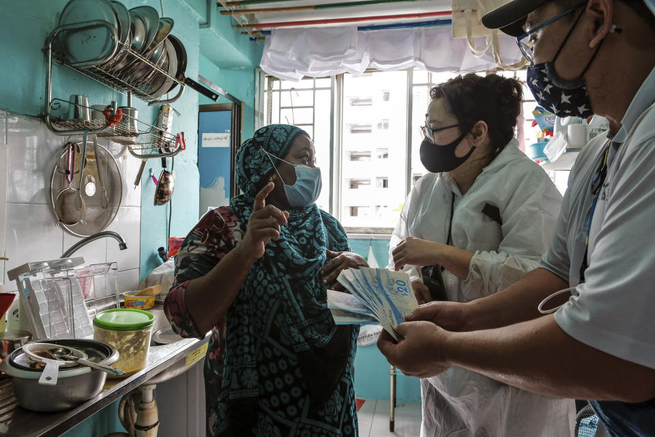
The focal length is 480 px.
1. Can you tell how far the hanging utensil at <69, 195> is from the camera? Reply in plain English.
The distance between the lens and the hanging utensil at <69, 195> is 1531mm.
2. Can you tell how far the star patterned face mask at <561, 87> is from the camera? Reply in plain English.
The distance between the lens and the star patterned face mask at <561, 87> is 822mm.
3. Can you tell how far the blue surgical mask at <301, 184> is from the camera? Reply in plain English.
The distance between the lens and the blue surgical mask at <301, 184> is 1169mm.
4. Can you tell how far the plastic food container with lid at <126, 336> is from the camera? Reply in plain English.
The distance between the lens and the plastic food container with lid at <126, 336> is 1271mm.
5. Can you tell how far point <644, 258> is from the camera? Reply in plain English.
The distance between the lens and point <644, 258> is 601mm.
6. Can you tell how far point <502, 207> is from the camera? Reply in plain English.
The distance between the lens and point <502, 207> is 1181mm.
